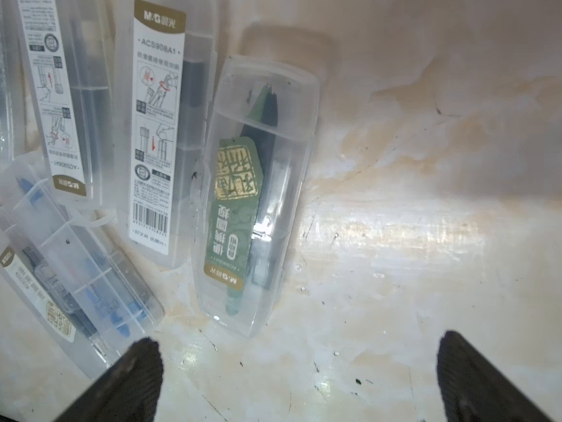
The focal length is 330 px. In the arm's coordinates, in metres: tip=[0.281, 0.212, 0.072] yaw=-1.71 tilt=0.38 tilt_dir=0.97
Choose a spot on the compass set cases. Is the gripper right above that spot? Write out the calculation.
Compass set cases: at (198, 171)
Spot straight below the gripper: (348, 245)
Error right in the picture ≈ -0.065 m
Error up in the picture ≈ 0.032 m
Picture right, in the arm's axes = (cos(yaw), sin(yaw)) = (cos(-1.71), sin(-1.71)) = (-0.139, -0.990)
Picture up, in the arm's axes = (-sin(yaw), cos(yaw)) = (0.990, -0.139)
Move = error right × picture right + error up × picture up = -0.065 × (-0.139, -0.990) + 0.032 × (0.990, -0.139) = (0.041, 0.060) m
Goal = tip + move = (0.281, 0.212) + (0.041, 0.060) = (0.322, 0.272) m
Distance to move = √(0.041² + 0.060²) = 0.073 m
Lined up (within 0.02 m)? 0.073 ≥ 0.02, so no
